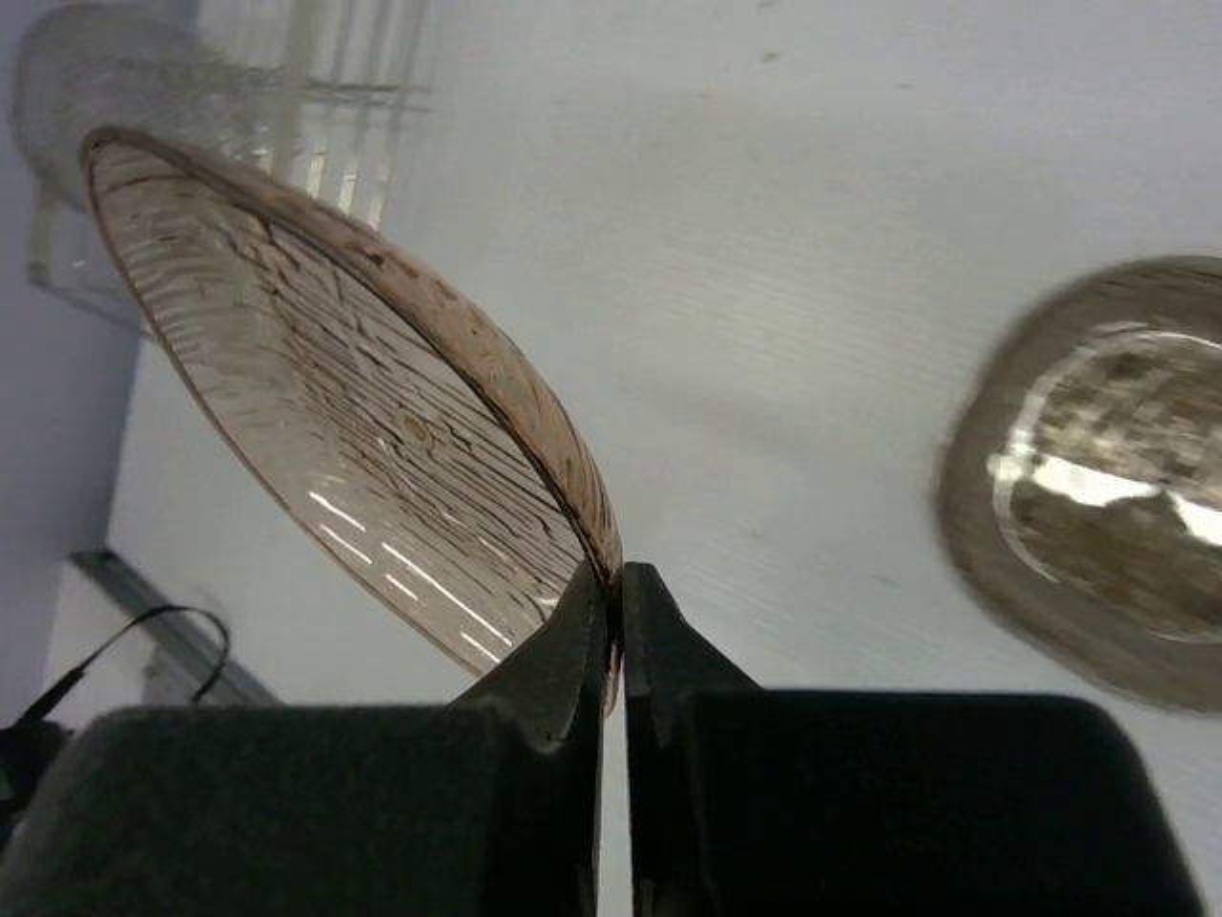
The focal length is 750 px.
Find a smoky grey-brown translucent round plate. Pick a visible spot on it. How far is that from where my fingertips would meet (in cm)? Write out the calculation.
Where the fingertips would meet: at (610, 582), depth ≈ 14.9 cm
Smoky grey-brown translucent round plate: at (1079, 488), depth ≈ 27.0 cm
Ahead = object depth − fingertip depth = 27.0 − 14.9 = 12.1 cm
Right of the fingertips ≈ 16.9 cm
Down from the fingertips ≈ -1.4 cm
Distance = √(ahead² + right² + down²) = √(12.1² + 16.9² + (-1.4)²) = 20.8 cm
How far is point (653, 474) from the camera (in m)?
0.392
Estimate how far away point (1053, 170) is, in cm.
29.4
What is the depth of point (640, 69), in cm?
40.0
